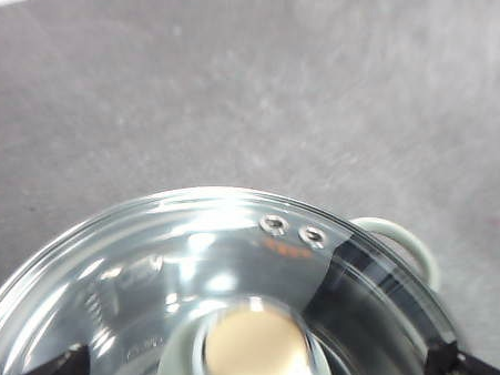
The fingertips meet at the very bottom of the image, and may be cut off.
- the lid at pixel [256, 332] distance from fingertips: 59 millimeters
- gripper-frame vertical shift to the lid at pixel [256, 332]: down 22 millimeters
